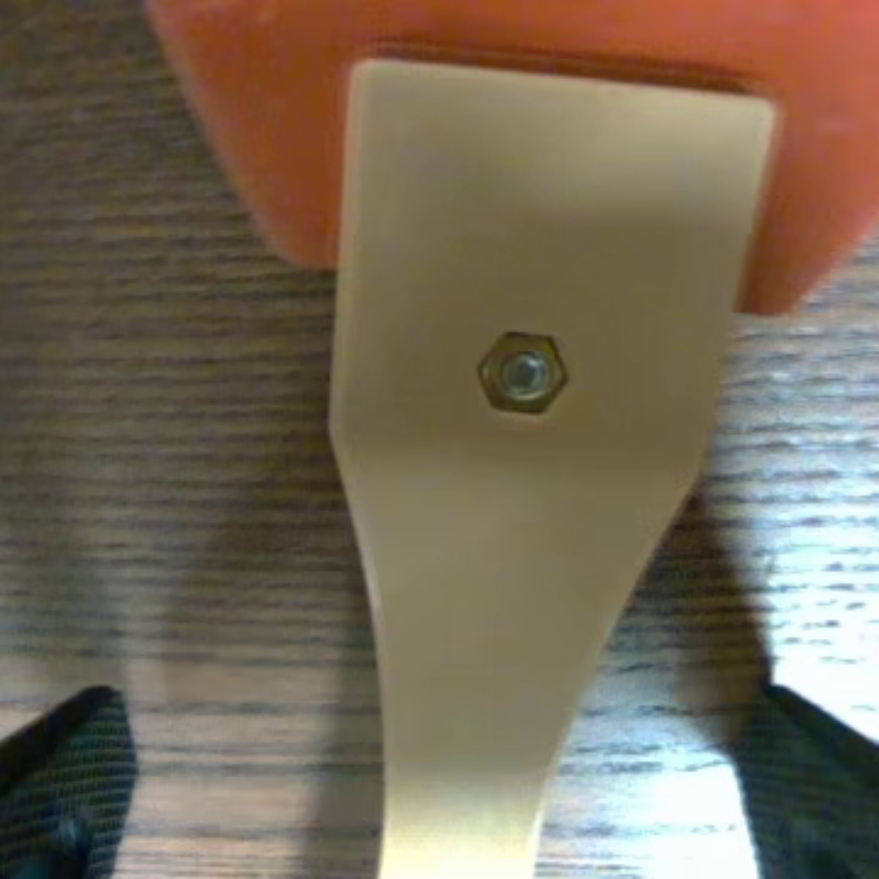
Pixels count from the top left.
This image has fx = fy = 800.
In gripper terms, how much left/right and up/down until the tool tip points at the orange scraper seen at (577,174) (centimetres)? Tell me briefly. That's 1.2cm to the right and 6.4cm up.
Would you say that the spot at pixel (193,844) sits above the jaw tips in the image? No.
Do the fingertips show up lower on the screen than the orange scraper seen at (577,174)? Yes.
